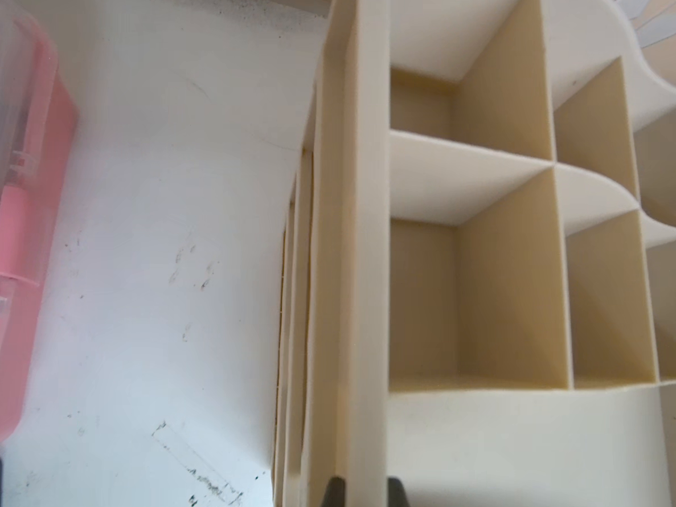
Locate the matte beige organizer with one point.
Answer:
(503,474)

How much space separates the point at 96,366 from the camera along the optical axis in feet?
0.983

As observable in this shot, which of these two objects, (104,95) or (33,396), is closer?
(33,396)

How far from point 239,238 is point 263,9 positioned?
22.3 centimetres

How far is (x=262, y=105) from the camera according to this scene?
15.07 inches

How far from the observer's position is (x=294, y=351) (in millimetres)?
150

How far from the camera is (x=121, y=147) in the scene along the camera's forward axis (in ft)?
1.110

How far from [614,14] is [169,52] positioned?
35.0 centimetres

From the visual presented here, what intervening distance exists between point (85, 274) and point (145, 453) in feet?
0.452

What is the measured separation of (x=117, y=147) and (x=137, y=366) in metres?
0.169

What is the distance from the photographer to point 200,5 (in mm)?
386

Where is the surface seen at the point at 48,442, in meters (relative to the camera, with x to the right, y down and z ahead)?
(-0.207, 0.129, 0.281)

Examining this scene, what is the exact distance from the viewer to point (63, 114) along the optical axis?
0.303 m

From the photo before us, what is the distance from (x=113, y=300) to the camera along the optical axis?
31.3 cm

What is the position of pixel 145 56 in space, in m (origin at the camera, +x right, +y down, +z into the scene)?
(-0.167, -0.160, 0.360)

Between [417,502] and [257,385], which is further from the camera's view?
[257,385]

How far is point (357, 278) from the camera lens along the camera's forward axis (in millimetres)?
78

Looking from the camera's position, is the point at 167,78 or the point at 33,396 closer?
the point at 33,396
